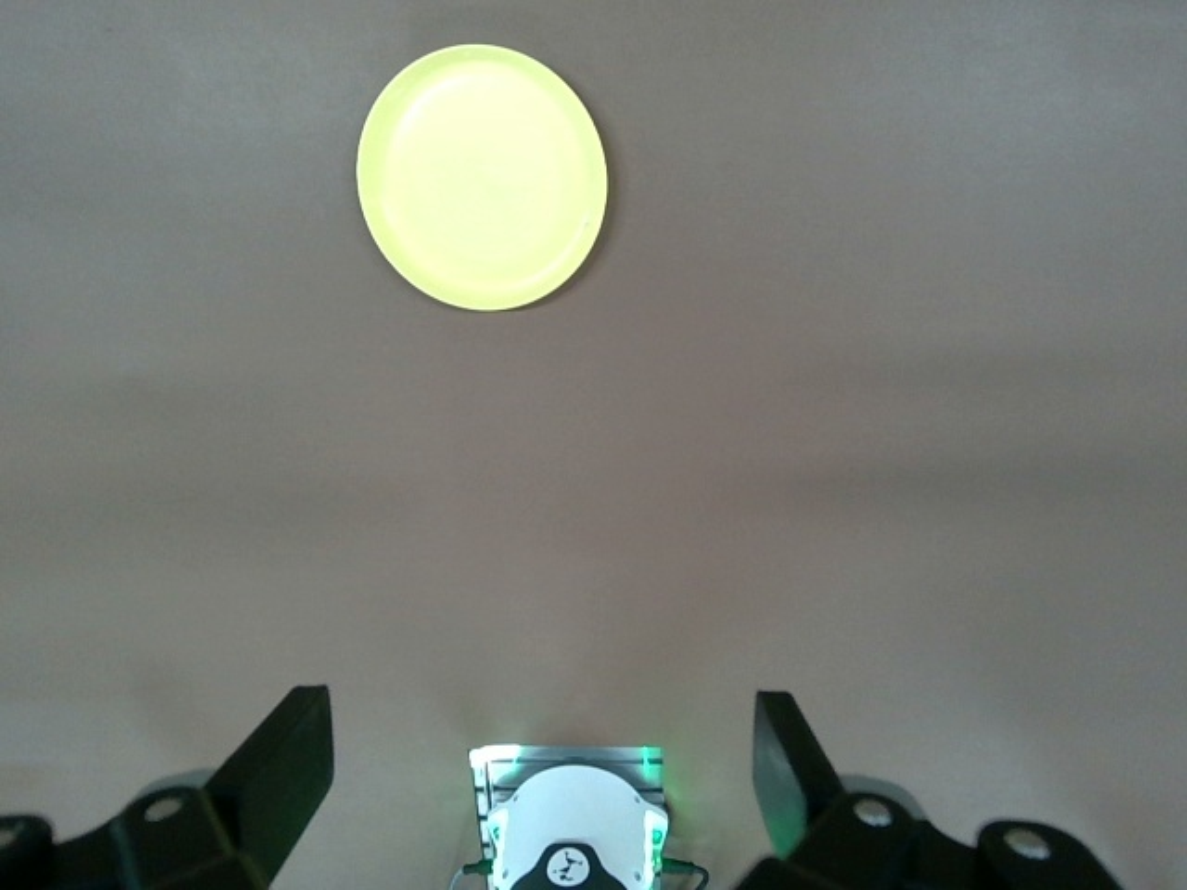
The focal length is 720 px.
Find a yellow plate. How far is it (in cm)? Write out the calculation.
Location: (479, 147)
Opposite edges: (483, 45), (483, 310)
Apparent span = 310 - 45 = 265 px
Actual span ≈ 18.6 cm
Depth = focal length × actual span / apparent span = 720 × 18.6 / 265 = 50.5 cm
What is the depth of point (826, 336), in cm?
56.9
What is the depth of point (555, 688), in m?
0.694
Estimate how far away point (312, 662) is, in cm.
69.5
